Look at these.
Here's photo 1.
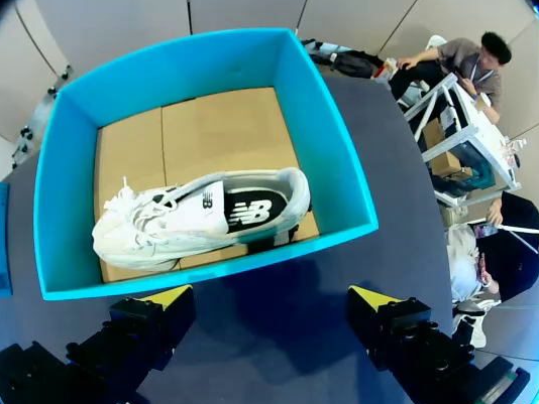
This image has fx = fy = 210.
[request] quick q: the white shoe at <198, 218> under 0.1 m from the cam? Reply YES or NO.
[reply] NO
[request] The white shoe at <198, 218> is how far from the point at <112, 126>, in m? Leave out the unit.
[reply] 0.297
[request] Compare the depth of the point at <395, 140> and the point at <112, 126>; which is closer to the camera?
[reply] point at <112, 126>
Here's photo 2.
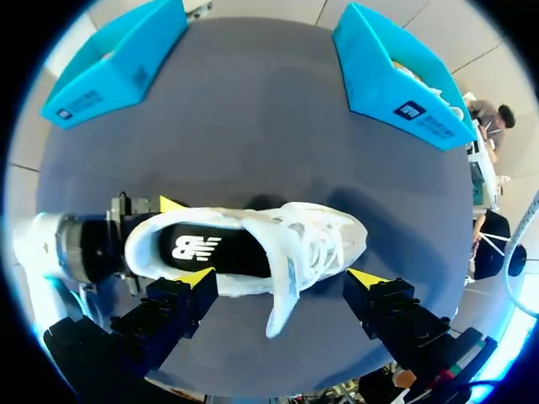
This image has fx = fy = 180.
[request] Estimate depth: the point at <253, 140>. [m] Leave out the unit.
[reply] 0.253
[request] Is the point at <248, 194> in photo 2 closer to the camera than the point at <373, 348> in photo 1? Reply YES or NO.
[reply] NO
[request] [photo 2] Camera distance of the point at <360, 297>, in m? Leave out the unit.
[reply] 0.083
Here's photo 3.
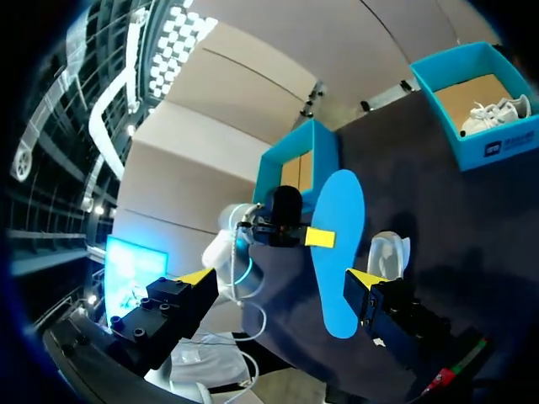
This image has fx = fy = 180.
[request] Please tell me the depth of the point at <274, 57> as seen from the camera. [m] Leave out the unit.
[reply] 1.720
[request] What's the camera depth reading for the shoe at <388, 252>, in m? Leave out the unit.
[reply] 0.367
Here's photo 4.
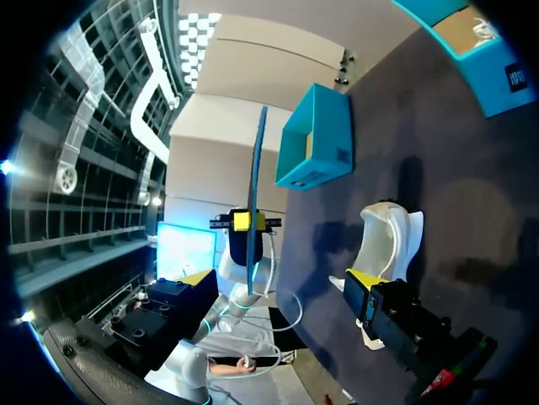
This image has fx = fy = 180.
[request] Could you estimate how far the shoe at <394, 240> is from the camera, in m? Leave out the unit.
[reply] 0.227
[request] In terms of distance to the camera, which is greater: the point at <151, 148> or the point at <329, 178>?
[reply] point at <151, 148>
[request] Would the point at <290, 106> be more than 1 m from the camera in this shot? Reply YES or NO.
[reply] YES
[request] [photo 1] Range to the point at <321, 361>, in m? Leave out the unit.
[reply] 0.268
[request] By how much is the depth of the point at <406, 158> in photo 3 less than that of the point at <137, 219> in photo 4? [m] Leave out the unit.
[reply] 4.397
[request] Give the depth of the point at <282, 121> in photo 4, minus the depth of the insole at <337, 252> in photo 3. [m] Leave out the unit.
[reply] 1.753
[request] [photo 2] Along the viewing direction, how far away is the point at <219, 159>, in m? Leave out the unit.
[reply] 0.243
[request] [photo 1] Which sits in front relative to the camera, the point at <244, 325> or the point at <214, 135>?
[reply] point at <244, 325>
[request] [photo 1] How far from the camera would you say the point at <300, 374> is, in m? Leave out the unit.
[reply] 0.259
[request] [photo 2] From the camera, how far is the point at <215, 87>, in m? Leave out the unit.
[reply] 0.245
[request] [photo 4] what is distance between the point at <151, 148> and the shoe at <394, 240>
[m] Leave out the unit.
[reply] 5.718
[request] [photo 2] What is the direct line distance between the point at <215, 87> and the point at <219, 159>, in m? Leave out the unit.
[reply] 0.144
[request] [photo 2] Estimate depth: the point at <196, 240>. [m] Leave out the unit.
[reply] 0.191
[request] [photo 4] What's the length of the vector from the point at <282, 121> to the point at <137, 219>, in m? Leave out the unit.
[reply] 6.092
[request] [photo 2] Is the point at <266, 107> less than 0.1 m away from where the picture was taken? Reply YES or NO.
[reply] NO
